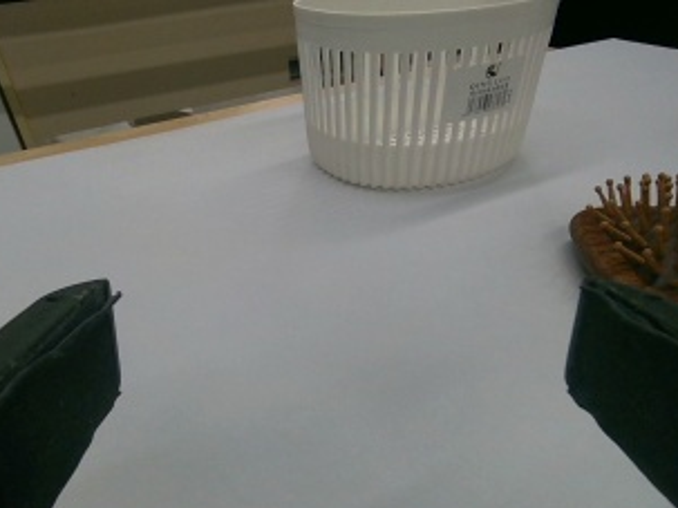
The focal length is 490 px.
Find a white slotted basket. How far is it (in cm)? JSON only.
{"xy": [421, 68], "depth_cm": 25.2}
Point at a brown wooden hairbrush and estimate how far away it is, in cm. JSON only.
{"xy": [670, 240], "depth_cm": 20.3}
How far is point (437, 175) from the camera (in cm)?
29.4
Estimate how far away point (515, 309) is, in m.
0.208
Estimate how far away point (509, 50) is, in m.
0.257
